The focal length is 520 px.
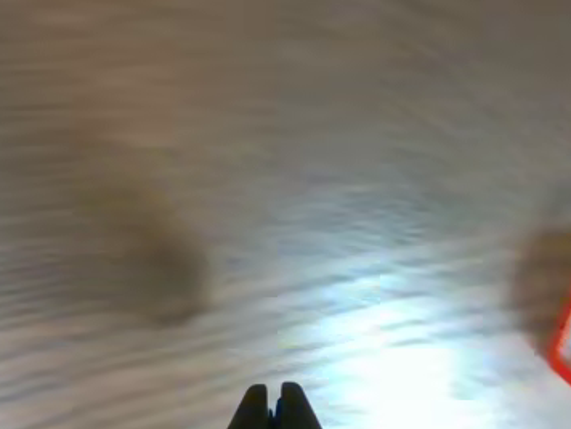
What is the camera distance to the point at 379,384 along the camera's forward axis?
0.426ft

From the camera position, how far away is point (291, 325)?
4.50 inches

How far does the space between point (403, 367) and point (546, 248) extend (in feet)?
0.151

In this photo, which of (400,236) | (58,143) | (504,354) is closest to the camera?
(58,143)

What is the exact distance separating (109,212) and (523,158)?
0.088m

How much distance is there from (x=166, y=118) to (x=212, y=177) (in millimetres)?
14

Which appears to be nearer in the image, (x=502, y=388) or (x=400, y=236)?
(x=400, y=236)

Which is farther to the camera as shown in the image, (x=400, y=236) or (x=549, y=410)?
(x=549, y=410)

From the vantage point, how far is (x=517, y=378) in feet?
0.479

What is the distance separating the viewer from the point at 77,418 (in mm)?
106

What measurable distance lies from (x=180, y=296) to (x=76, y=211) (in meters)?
0.026

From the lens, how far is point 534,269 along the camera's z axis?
131mm

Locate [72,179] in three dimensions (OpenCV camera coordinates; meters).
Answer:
(-0.036, -0.006, 0.088)

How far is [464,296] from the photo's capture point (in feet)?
0.417

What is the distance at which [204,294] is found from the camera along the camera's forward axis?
0.105 meters

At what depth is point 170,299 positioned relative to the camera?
0.337 ft

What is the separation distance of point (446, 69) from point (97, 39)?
0.064m

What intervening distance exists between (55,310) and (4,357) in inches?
0.53

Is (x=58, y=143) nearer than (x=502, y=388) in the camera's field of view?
Yes

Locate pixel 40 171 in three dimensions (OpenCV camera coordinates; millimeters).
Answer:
(-41, -7, 86)

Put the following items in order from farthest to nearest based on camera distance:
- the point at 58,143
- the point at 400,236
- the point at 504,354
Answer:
the point at 504,354
the point at 400,236
the point at 58,143

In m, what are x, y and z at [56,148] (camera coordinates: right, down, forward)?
(-0.038, -0.011, 0.086)

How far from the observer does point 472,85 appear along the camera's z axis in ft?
0.346
